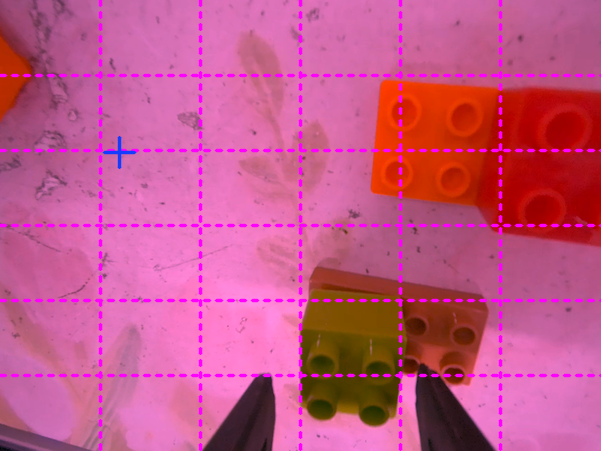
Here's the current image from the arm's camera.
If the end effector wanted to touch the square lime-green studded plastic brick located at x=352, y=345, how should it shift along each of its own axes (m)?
right 0.002 meters, then up 0.016 meters, then forward 0.002 meters
